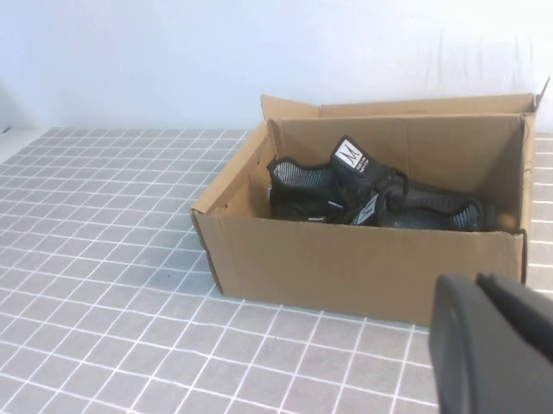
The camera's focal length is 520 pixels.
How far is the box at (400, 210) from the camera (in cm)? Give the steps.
Actual size ≈ 32.1 cm
Edges: (191, 212), (530, 209)
Apparent size = √((530 − 191)² + (212 − 209)²) = 339 px
Distance = focal length × actual size ÷ apparent size = 520 × 32.1 ÷ 339 = 49.2 cm
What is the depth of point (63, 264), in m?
0.745
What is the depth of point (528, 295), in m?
0.102
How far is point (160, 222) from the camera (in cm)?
77.9
